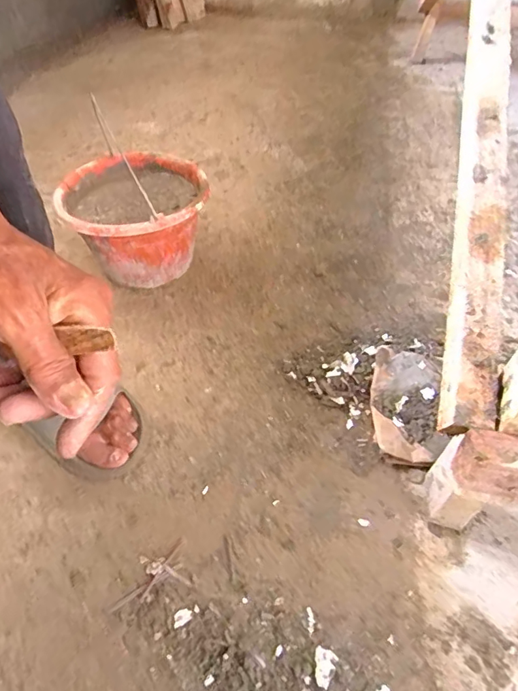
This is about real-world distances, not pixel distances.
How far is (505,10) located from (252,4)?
1.85 meters

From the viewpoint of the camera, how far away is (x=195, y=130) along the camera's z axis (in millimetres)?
1251

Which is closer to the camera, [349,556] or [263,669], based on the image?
[263,669]

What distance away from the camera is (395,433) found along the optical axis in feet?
2.06

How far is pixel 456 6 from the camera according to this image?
5.246ft

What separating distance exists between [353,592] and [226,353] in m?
0.36

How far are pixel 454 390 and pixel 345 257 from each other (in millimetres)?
489

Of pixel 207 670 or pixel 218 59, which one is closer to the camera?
pixel 207 670

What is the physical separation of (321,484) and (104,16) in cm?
195.5

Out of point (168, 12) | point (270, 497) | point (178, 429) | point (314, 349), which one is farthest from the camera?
point (168, 12)

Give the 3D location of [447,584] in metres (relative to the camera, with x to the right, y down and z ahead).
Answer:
(0.198, 0.246, 0.526)

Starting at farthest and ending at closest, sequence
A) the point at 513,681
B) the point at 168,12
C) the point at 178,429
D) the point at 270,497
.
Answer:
1. the point at 168,12
2. the point at 178,429
3. the point at 270,497
4. the point at 513,681

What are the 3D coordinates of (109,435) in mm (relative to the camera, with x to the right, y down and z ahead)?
(-185, 109, 613)

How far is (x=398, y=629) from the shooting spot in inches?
19.72

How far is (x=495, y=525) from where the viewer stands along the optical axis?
0.56 meters

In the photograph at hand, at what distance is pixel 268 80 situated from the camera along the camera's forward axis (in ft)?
5.21

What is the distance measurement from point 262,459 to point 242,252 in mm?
438

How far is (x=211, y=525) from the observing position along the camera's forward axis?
1.878ft

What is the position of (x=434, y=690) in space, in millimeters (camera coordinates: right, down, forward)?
(161, 311, 470)

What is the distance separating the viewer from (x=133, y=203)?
2.536 feet

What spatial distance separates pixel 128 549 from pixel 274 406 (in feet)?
0.81

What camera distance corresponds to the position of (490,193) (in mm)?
487

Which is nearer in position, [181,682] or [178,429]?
[181,682]
